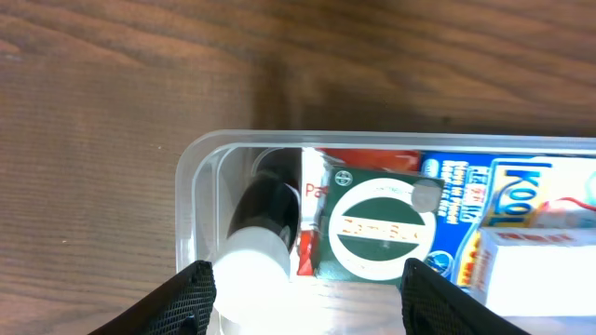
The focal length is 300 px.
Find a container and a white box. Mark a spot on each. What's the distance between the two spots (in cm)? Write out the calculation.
Container: at (336, 305), depth ≈ 24.6 cm
White box: at (535, 271), depth ≈ 19.7 cm
Gap across the image ≈ 13.3 cm
Depth gap = 24.6 - 19.7 = 4.9 cm
Total distance = √(gap across the image² + depth gap²) = √(13.3² + 4.9²) = 14.2 cm
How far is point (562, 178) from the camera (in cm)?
21.2
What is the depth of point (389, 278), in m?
0.19
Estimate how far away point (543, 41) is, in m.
0.22
